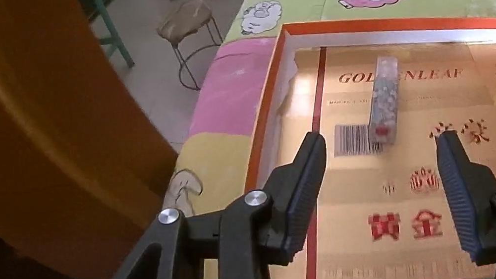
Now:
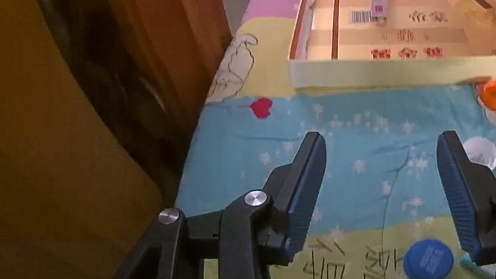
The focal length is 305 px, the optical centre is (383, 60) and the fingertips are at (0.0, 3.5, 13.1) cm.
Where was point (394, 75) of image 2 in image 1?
[403, 278]
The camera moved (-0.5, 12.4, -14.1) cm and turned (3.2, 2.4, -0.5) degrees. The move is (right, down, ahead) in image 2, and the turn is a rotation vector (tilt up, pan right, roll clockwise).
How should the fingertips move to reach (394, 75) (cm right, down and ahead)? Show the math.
Match in image 1: (403, 278)
Lens distortion: too large to triangulate
Depth by eye ≈ 26.9 cm
Right of the camera = (x - centre x) × depth / focal length = (394 - 383) × 26.9 / 305 = 1.0 cm
Down from the camera = (y - centre y) × depth / focal length = (75 - 60) × 26.9 / 305 = 1.3 cm
Offset = (right, down, depth) - fingertips = (1.0, 1.3, 26.9) - (0.0, 3.5, 13.1) = (1.0, -2.2, 13.8) cm
Between the fingers? no
